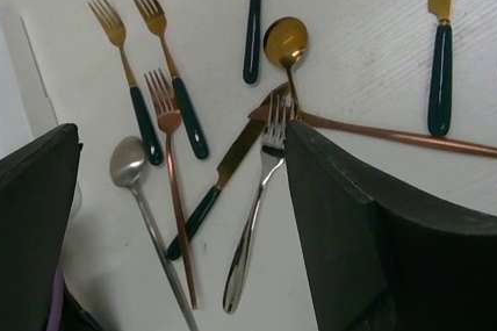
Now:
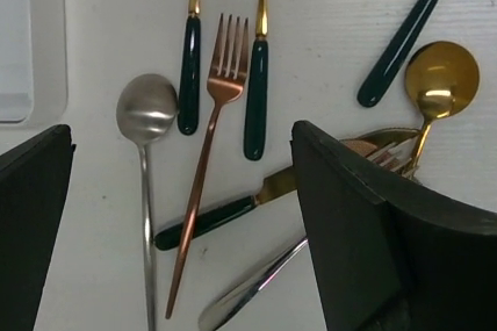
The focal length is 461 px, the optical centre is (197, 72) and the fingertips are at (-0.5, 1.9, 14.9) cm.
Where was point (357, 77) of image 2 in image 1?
[240, 69]
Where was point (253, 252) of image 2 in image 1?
[236, 228]
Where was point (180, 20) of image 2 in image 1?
[127, 93]
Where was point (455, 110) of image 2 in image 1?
[300, 54]
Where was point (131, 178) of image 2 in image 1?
[138, 219]
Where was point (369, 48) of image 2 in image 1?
[238, 47]
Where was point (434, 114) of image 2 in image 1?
[290, 63]
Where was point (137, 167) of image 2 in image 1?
[138, 210]
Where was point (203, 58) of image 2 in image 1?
[149, 110]
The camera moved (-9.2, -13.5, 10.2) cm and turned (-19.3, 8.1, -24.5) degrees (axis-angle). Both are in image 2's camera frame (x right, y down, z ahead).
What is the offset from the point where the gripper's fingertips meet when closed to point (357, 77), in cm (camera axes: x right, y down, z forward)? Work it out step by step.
Same point in image 1: (240, 69)
Lens distortion: small
With the camera's turn undone = (240, 69) rotated by (19.3, -8.1, 24.5) degrees = (208, -82)
Parallax in y = -82 - 77 = -159 px
Pixels from centre = -82 - 72 = -154 px
Depth = (focal length * move down - pixels from centre * move ahead) / parallax = (461 * (-13.5) - (-154) * 10.2) / (-159) = (-6223.5 - (-1570.8)) / (-159) = -4652.7 / (-159) = 29.3 cm
Right of the camera = (x - centre x) * depth / focal length = (357 - 197) * 29.3 / 461 = 10.2 cm
Down from the camera = (y - centre y) * depth / focal length = (77 - 72) * 29.3 / 461 = 0.3 cm
Offset = (right, down, depth) - fingertips = (10.2, 0.3, 29.3) - (-0.5, 1.9, 14.9) = (10.7, -1.6, 14.4) cm
Between the fingers? no
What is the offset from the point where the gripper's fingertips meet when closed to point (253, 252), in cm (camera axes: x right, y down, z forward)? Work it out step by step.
Same point in image 1: (236, 228)
Lens distortion: small
With the camera's turn undone = (236, 228) rotated by (19.3, -8.1, 24.5) degrees = (139, 60)
Parallax in y = 60 - 252 = -192 px
Pixels from centre = 60 - 72 = -12 px
Depth = (focal length * move down - pixels from centre * move ahead) / parallax = (461 * (-13.5) - (-12) * 10.2) / (-192) = (-6223.5 - (-122.4)) / (-192) = -6101.1 / (-192) = 31.8 cm
Right of the camera = (x - centre x) * depth / focal length = (253 - 197) * 31.8 / 461 = 3.9 cm
Down from the camera = (y - centre y) * depth / focal length = (252 - 72) * 31.8 / 461 = 12.4 cm
Offset = (right, down, depth) - fingertips = (3.9, 12.4, 31.8) - (-0.5, 1.9, 14.9) = (4.4, 10.5, 16.9) cm
Between the fingers? no
